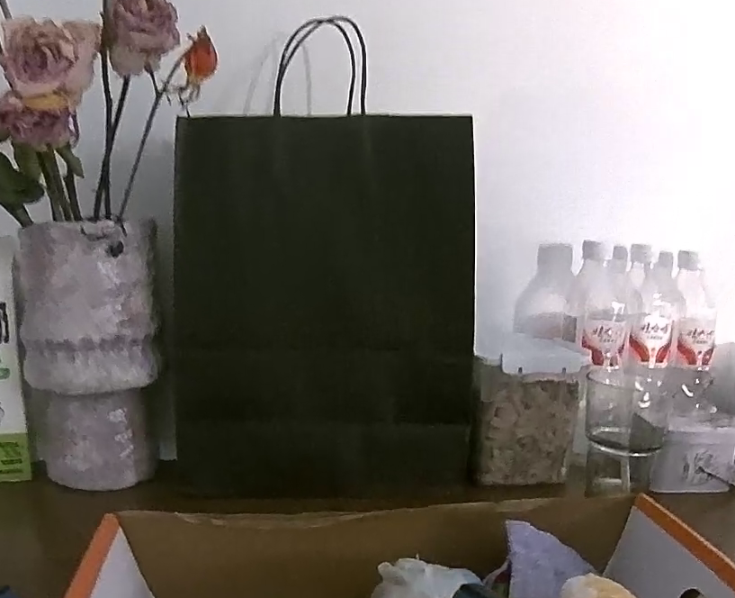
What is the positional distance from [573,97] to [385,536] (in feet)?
1.71

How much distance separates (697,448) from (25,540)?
24.06 inches

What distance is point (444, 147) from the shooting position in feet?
1.81

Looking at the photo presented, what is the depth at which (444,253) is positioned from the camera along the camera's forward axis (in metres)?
0.56

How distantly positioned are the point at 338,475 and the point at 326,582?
204 millimetres

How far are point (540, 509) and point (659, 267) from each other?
16.18 inches

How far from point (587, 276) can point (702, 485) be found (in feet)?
0.79

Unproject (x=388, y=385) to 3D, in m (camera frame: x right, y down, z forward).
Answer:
(0.018, 0.072, 0.567)

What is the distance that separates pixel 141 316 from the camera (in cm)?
55.5

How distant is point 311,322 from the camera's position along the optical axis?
558mm

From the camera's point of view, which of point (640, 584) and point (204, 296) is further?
point (204, 296)

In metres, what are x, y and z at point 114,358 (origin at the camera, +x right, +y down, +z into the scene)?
(-0.213, 0.048, 0.539)

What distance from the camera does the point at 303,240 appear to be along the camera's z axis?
55.6 centimetres

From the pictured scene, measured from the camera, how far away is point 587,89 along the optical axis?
0.69 metres

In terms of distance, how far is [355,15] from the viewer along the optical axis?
648 millimetres

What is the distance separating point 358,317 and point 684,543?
1.039ft

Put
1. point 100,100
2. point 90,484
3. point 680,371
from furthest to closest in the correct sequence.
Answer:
1. point 680,371
2. point 100,100
3. point 90,484

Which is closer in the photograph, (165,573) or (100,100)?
(165,573)

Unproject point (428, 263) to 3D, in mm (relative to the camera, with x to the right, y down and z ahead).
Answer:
(51, -30, 560)

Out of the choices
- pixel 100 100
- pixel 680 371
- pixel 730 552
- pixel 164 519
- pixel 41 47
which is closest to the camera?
pixel 164 519

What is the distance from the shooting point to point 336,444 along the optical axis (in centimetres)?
56.6

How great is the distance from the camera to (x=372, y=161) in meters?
0.56

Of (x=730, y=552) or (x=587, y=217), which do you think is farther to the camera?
(x=587, y=217)
